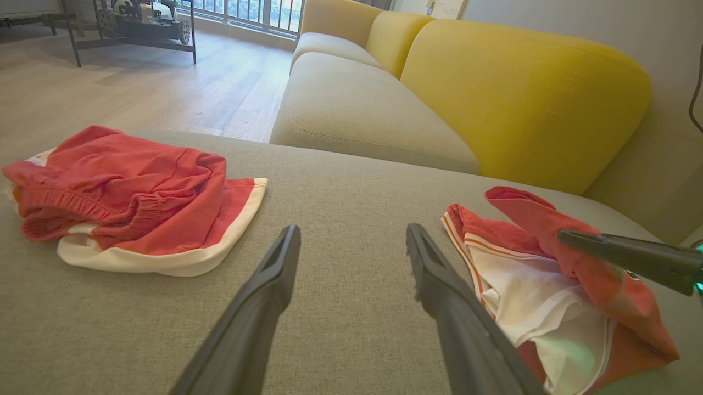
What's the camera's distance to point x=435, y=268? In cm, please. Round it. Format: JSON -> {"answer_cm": 8}
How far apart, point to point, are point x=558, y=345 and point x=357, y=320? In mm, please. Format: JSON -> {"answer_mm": 161}
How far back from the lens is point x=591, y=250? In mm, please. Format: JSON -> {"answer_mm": 198}
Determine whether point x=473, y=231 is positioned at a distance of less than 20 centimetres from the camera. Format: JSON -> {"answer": false}
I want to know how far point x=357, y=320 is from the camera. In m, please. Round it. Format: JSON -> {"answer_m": 0.22}
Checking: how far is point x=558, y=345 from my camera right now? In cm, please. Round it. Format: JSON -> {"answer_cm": 21}
